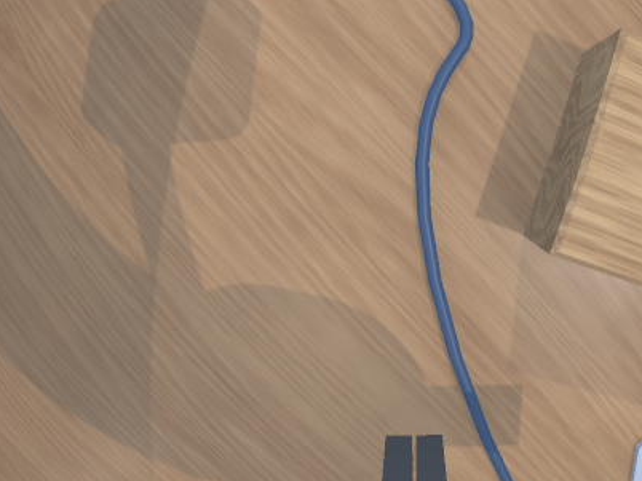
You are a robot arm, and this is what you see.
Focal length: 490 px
### how far pixel column 286, row 47 from pixel column 518, row 74
In centimeters, please. Roughly is fine.
7

### From this vantage point, how far off is pixel column 376, row 437, in centimeters? Roughly is fine.
15

### Camera-to-pixel column 286, row 47 range, in centimeters? Roughly is fine.
14

### Pixel column 481, row 413 — depth, in centimeters? Roughly is fine.
14

### How far is pixel column 149, row 56 from me, looking through this camera, in centimeters? Roughly is fine.
15

### Say the depth of pixel column 293, row 162. In centimeters, please. Roughly is fine.
14

